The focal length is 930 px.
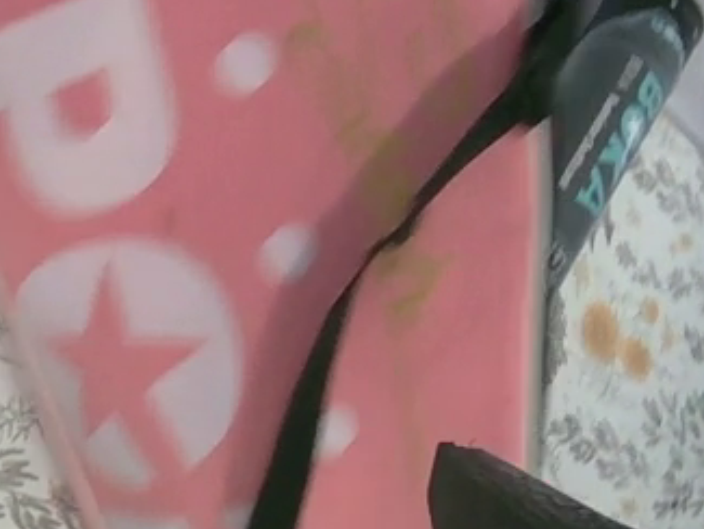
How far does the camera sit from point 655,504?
26.07 inches

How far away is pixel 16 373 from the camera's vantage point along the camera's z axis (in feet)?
1.274

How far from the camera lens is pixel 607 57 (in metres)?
0.605

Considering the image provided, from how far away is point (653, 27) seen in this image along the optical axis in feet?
2.034

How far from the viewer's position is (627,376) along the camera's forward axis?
2.167ft

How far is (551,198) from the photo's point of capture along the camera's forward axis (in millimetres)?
534

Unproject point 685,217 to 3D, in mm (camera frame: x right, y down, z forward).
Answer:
(236, -31, 729)

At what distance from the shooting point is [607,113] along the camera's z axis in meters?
0.576

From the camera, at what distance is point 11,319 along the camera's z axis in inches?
14.18

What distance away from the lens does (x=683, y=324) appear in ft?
2.326
